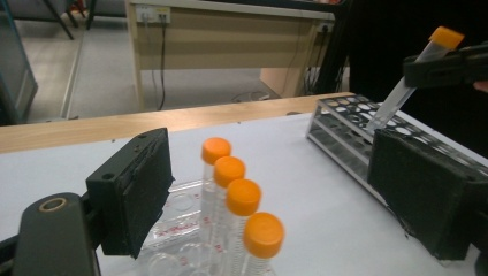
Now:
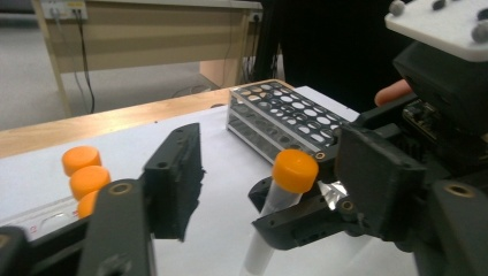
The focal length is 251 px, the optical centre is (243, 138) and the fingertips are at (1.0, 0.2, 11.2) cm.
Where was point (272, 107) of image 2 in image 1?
[361, 121]
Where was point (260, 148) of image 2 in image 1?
[341, 159]
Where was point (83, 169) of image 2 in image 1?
[223, 158]
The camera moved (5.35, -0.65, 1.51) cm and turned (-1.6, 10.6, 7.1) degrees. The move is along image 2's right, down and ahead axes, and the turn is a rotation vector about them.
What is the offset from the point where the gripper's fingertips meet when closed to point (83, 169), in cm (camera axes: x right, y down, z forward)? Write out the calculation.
Same point in image 1: (223, 158)
Lens distortion: small
Without the rotation = (223, 158) rotated by (1.6, -10.6, -7.1) degrees = (178, 157)
Parallax in x = 178 - 83 = 95 px
Pixels from centre = 178 - 243 = -65 px
Depth = (focal length * move right - pixels from centre * move ahead) / parallax = (251 * 5.35 - (-65) * 1.51) / 95 = (1342.85 - (-98.15)) / 95 = 1441 / 95 = 15.2 cm
Right of the camera = (x - centre x) * depth / focal length = (83 - 243) * 15.2 / 251 = -9.7 cm
Down from the camera = (y - centre y) * depth / focal length = (169 - 138) * 15.2 / 251 = 1.9 cm
From the fingertips = (right, down, depth) - fingertips = (-9.7, 1.9, 15.2) - (1.0, 0.2, 11.2) = (-10.7, 1.7, 4.0) cm
Between the fingers? no
